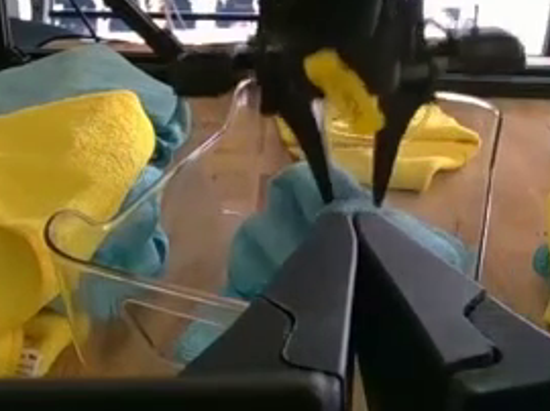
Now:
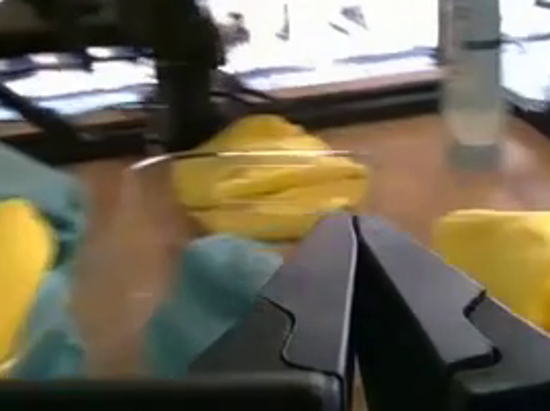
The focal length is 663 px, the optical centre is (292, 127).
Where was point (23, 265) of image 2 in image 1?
[128, 150]
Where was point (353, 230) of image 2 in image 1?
on the gripper
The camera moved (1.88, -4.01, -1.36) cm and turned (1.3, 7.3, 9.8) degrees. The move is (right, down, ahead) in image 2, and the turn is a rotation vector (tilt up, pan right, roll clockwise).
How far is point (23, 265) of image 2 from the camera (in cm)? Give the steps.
In image 1: (128, 150)
Lens distortion: small
Without the rotation = (128, 150) rotated by (-1.3, -7.3, -9.8) degrees = (43, 202)
Shift in y = 202 - 265 = -63 px
Pixels from centre = 202 - 127 = 75 px
Depth = (focal length * move down - pixels from centre * move ahead) / shift = (663 * (-4.01) - 75 * (-1.36)) / (-63) = (-2658.63 - (-102)) / (-63) = -2556.63 / (-63) = 40.6 cm
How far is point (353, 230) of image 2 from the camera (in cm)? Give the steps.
In image 1: it moves with the camera, so can't triangulate
Estimated depth ≈ 9.6 cm
